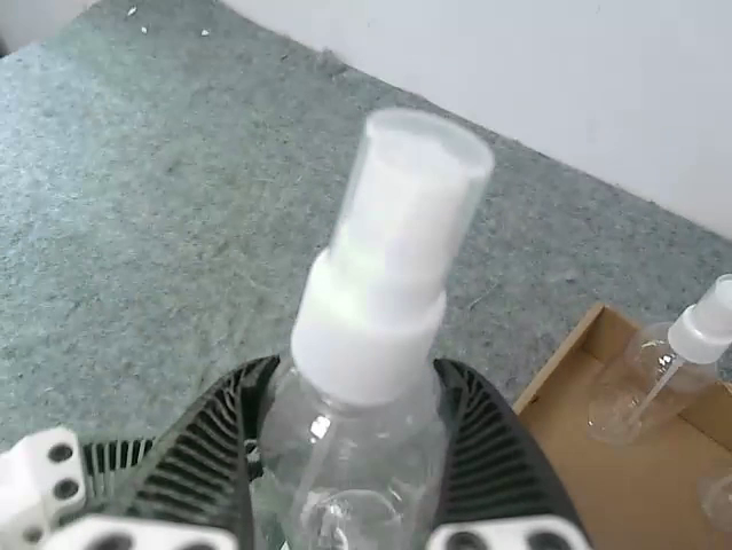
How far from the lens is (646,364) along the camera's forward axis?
0.830ft

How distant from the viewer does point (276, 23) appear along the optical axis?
56.9 cm

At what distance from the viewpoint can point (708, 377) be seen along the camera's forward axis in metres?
0.239

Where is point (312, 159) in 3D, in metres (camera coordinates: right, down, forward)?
(-0.048, -0.102, 0.459)

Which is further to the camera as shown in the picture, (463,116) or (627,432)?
(463,116)

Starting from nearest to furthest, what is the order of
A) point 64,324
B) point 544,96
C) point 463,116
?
point 64,324, point 544,96, point 463,116

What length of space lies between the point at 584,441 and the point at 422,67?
35.3 centimetres

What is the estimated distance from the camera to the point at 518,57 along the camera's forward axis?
1.384 feet

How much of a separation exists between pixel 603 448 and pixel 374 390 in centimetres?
27.0

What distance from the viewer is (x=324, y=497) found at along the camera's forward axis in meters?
0.113

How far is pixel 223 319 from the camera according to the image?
1.195ft

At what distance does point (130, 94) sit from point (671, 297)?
513 mm

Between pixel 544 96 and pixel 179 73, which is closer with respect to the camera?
pixel 544 96

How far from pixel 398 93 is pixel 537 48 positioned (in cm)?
14.9

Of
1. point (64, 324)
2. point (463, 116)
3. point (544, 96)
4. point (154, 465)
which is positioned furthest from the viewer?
point (463, 116)

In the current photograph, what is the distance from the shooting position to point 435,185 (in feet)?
0.235

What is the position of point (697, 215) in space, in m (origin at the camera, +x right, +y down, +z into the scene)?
(0.270, -0.048, 0.417)

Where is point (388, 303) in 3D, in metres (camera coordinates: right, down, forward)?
(0.004, 0.005, 0.084)

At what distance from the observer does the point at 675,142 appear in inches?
15.30

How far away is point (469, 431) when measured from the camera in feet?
0.338

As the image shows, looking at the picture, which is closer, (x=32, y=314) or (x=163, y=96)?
(x=32, y=314)

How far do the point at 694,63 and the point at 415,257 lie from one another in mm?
369

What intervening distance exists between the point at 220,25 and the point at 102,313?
374mm
